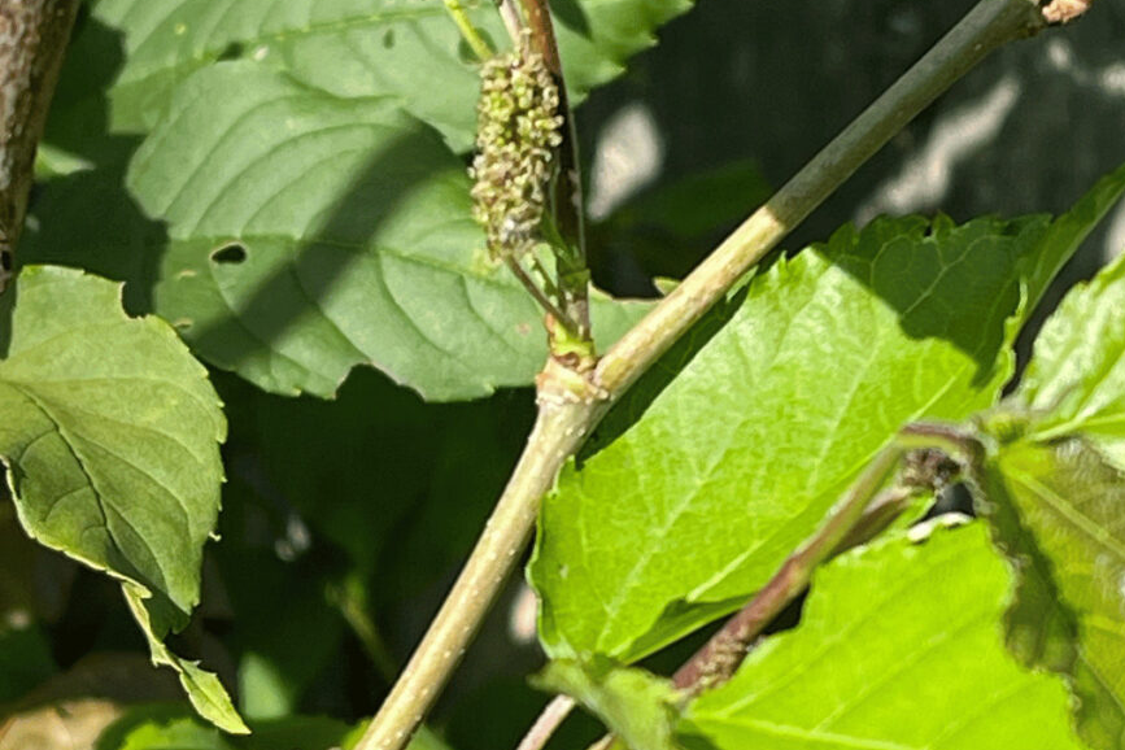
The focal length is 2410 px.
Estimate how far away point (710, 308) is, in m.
0.20
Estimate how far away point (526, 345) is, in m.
0.25
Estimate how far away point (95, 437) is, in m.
0.20
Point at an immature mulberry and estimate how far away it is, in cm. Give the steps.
Pixel: (513, 149)
Opposite edges: (508, 256), (520, 51)
Apparent size = sqrt((520 - 508)^2 + (256 - 51)^2) = 205 px
Real size ≈ 1.6 cm
Depth = focal length * real size / apparent size = 2410 * 1.6 / 205 = 18.8 cm
